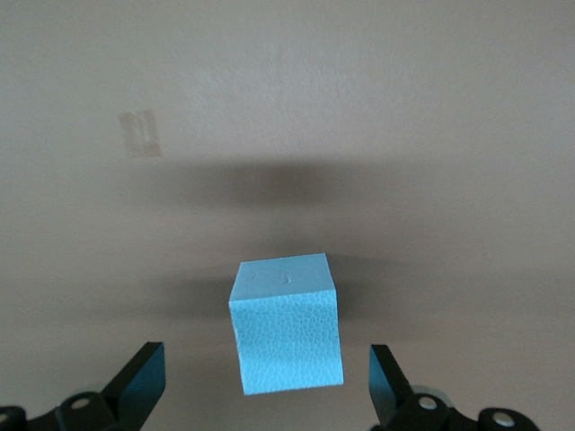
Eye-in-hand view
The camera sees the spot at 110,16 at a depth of 0.214 m.
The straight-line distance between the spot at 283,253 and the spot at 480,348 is 0.176 m.
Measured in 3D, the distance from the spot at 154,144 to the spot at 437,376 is 0.279 m.
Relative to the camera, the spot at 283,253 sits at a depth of 0.253 m.
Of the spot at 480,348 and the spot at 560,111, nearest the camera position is the spot at 560,111.
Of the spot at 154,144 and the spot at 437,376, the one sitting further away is the spot at 437,376.
